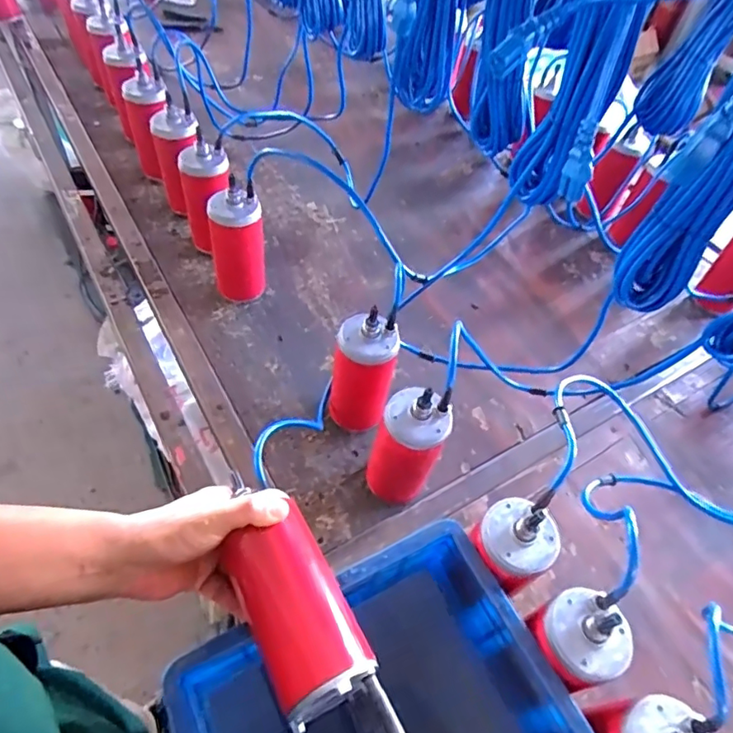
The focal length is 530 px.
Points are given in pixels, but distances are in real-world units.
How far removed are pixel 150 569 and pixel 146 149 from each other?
80.7cm

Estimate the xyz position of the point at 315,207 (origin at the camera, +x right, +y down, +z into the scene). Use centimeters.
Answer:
(-9.9, -30.9, 103.5)

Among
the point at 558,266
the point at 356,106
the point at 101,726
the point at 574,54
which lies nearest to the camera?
the point at 101,726

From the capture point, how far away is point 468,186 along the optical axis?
113.1cm

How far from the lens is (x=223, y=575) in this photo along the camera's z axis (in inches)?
19.05

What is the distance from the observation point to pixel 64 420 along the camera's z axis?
1643 mm

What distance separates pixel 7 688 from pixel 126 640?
110.8cm

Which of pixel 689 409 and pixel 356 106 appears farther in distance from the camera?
pixel 356 106

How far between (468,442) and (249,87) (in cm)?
96.6

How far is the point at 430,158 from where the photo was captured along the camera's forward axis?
1.138m

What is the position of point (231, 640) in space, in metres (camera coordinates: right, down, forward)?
(-0.115, 0.233, 0.454)

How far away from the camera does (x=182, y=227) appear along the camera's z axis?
0.956m

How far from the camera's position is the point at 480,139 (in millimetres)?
640

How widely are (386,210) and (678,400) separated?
0.593m

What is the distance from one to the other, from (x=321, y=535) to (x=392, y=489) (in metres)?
0.108

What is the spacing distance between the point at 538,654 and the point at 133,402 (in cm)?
129.7

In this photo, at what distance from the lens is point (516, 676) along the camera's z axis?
0.561 metres

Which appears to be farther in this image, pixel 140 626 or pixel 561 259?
pixel 140 626

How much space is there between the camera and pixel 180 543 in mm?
423

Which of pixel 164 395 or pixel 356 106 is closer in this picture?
pixel 164 395

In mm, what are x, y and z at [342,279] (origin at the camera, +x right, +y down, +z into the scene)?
(-41, -150, 920)

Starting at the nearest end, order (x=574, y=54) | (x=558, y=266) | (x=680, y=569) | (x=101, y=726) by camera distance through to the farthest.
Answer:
(x=101, y=726) → (x=574, y=54) → (x=680, y=569) → (x=558, y=266)

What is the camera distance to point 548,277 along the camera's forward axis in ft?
3.253
